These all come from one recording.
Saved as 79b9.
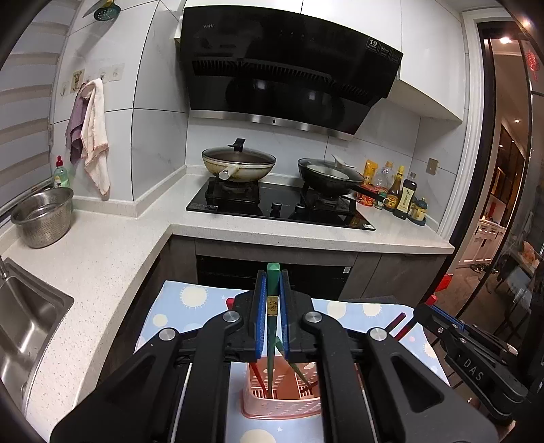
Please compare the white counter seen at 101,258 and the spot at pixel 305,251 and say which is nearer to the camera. the white counter seen at 101,258
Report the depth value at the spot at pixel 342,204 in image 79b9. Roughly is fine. approx. 0.97 m
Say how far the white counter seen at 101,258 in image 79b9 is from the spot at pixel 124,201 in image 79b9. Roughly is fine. approx. 0.25 m
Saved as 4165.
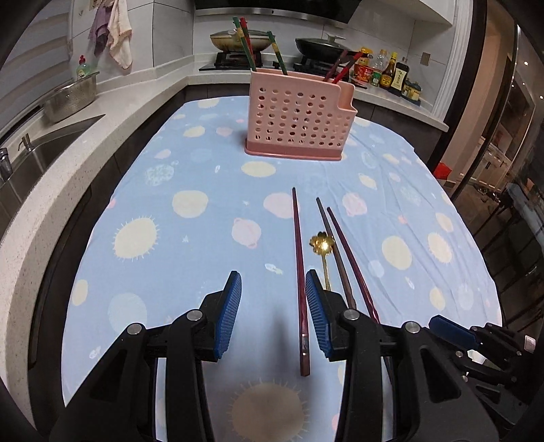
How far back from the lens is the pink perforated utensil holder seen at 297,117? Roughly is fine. approx. 0.30 m
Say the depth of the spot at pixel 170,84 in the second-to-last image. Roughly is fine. approx. 0.64 m
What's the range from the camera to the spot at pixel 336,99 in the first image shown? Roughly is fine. approx. 0.85 m
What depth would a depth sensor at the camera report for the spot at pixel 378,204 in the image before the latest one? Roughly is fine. approx. 1.10 m
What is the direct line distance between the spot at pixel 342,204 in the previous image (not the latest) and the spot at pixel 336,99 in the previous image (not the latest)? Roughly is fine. approx. 0.52 m
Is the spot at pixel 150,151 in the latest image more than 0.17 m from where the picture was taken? yes
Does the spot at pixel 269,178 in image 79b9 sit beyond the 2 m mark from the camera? no
